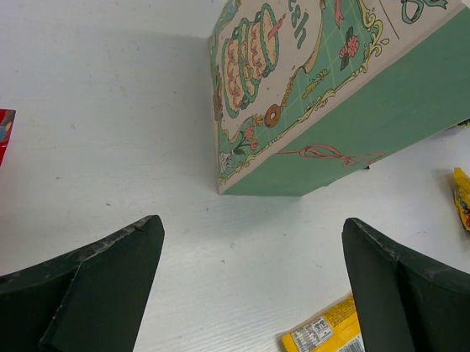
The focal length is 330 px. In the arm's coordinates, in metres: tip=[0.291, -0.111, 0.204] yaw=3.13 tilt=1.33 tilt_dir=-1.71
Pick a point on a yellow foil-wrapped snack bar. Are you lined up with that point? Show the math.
Yellow foil-wrapped snack bar: pixel (324, 345)
Going straight down, the gripper lands at: (159, 277)
Gap right in the image: about 0.172 m
Gap up in the image: about -0.057 m
Image right, in the arm's axes = (cos(yaw), sin(yaw)) = (cos(3.13), sin(3.13)) = (-1.000, 0.012)
Image up, in the arm's axes = (-sin(yaw), cos(yaw)) = (-0.012, -1.000)
Move = gap right * image right + gap up * image up = 0.172 * (-1.000, 0.012) + (-0.057) * (-0.012, -1.000) = (-0.171, 0.059) m
Goal = tip + move = (0.291, -0.111) + (-0.171, 0.059) = (0.120, -0.052) m
Length of the move = sqrt((-0.171)^2 + 0.059^2) = 0.181 m
Lined up (within 0.02 m)? 0.181 >= 0.02, so no
